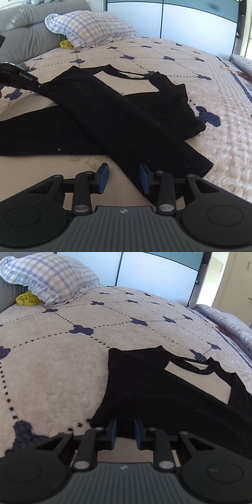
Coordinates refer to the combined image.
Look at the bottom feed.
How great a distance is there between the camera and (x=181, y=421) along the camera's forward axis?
0.525ft

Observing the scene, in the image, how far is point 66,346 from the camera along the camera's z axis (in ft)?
0.848

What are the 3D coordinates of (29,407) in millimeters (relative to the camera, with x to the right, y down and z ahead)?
(-119, 34, 146)

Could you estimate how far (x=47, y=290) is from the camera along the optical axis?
0.426 m

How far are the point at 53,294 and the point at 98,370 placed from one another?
44.0 cm

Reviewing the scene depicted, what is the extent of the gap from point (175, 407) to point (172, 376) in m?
0.059

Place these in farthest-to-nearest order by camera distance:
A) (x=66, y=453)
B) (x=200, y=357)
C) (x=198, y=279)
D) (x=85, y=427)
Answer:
1. (x=198, y=279)
2. (x=200, y=357)
3. (x=85, y=427)
4. (x=66, y=453)

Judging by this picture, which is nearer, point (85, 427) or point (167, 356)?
point (85, 427)

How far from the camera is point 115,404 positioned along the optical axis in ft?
0.527

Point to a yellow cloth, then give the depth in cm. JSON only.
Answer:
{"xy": [27, 298], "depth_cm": 43.7}

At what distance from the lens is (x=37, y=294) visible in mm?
414

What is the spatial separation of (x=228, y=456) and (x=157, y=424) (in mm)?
102

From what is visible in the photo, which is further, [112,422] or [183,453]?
[112,422]

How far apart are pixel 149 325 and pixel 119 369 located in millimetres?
286

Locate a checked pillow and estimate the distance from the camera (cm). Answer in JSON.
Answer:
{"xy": [52, 277], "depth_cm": 41.3}

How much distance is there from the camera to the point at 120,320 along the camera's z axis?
1.375 feet

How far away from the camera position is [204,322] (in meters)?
0.726

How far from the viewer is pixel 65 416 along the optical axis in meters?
0.154

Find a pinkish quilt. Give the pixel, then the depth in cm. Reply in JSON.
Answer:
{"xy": [48, 368], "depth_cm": 20.4}

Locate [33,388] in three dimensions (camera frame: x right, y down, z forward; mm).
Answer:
(-127, 12, 169)
